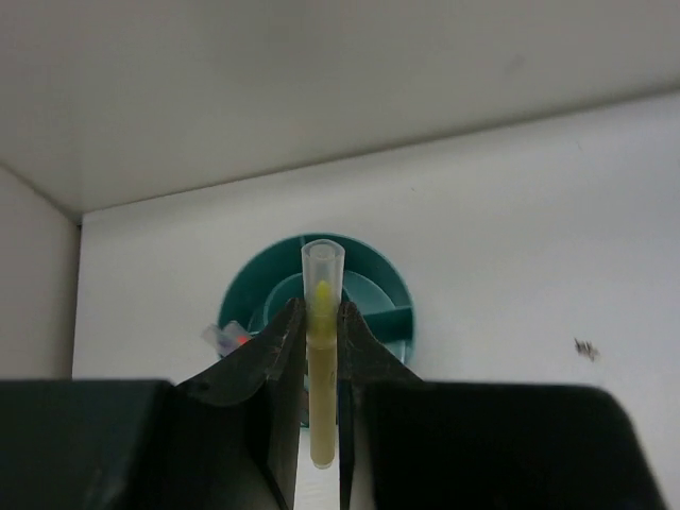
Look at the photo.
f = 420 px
Please tell me the depth of the surface at (x=598, y=266) as seen from the camera.
A. 0.234 metres B. 0.399 metres

B

Please tell me the depth of the surface at (x=542, y=463) as seen from the camera.
A. 0.017 metres B. 0.030 metres

B

Please tell me the depth of the surface at (x=361, y=235) as seen from the camera.
A. 0.437 metres B. 0.230 metres

A

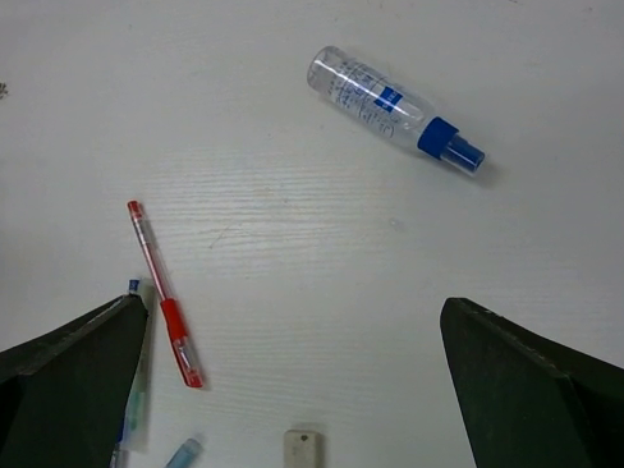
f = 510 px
Please tell me the depth of the surface at (x=425, y=46) as seen from the camera.
A. 0.542 metres B. 0.350 metres

B

Please tell me the depth of the surface at (x=499, y=115) as seen from the camera.
A. 0.221 metres B. 0.327 metres

B

Please tell me the depth of the surface at (x=325, y=115) as seen from the camera.
A. 0.163 metres B. 0.788 metres C. 1.734 metres D. 0.358 metres

D

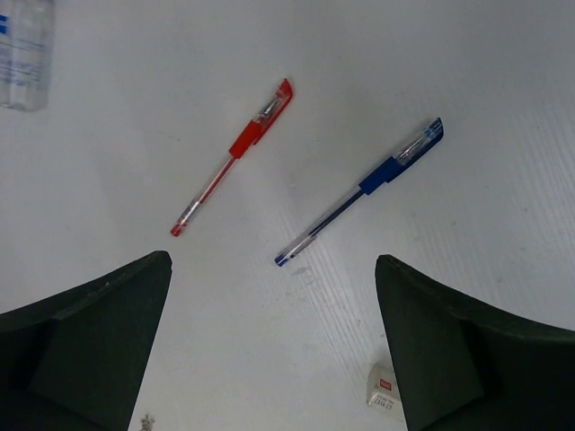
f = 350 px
Please tell me the depth of the surface at (x=359, y=242) as seen from the camera.
A. 0.103 metres B. 0.066 metres C. 0.250 metres D. 0.160 metres

C

Please tell me the depth of the surface at (x=153, y=242) as seen from the camera.
A. 0.423 metres B. 0.295 metres

B

Please tell me the depth of the surface at (x=192, y=84) as seen from the camera.
A. 0.085 metres B. 0.123 metres C. 0.180 metres D. 0.262 metres

D

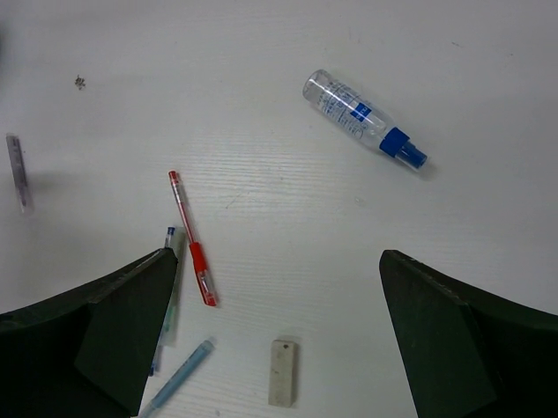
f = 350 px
Please tell me the depth of the surface at (x=71, y=245) as seen from the camera.
A. 0.398 metres B. 0.839 metres

A

Please tell me the depth of the surface at (x=198, y=191) as seen from the camera.
A. 0.511 metres B. 0.364 metres C. 0.260 metres

B

Please tell me the depth of the surface at (x=306, y=157) as seen from the camera.
A. 0.588 metres B. 0.339 metres

B

